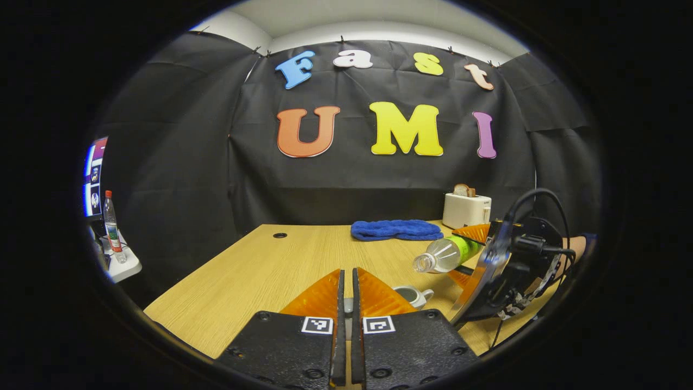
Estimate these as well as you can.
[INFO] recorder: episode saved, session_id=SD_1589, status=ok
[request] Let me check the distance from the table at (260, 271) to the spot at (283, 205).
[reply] Roughly 44.1 centimeters.
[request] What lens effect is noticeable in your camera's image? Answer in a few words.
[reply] Strong fisheye distortion with dark corners
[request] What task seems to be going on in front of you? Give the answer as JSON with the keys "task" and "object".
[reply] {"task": "holding a bottle tilted near a mug, perhaps to pour", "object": "clear plastic bottle with a green label"}
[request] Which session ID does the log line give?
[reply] The session ID in the log is SD_1589.
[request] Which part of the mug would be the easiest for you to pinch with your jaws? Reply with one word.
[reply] Handle
